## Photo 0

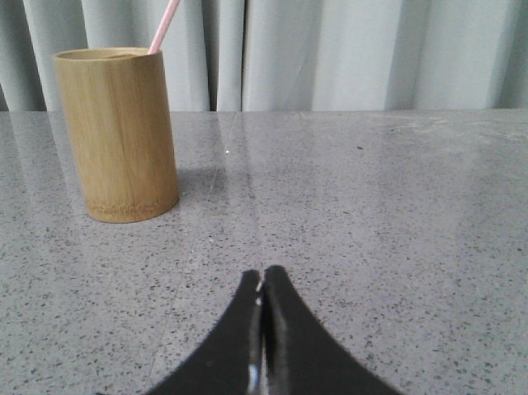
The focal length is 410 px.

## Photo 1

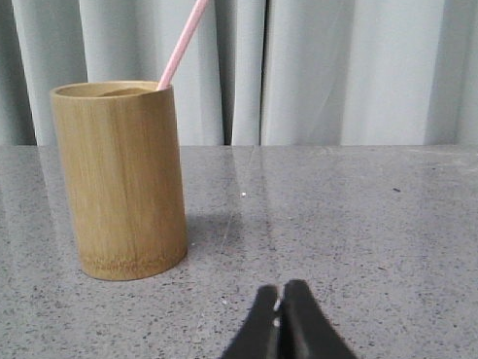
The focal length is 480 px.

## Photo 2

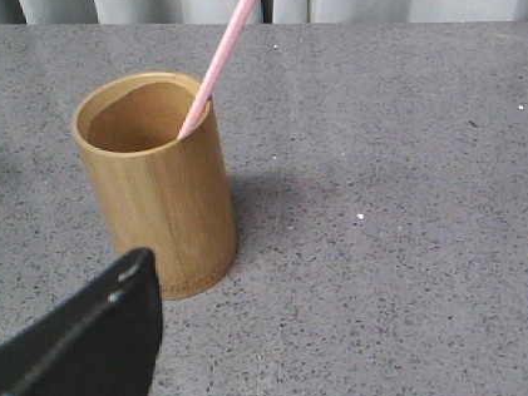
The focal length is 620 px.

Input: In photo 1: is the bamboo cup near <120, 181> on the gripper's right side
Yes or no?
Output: no
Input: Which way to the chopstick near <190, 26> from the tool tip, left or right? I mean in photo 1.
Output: left
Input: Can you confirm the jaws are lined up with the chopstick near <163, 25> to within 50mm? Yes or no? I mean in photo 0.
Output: no
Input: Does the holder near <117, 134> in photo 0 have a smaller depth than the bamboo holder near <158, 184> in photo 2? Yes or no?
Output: yes
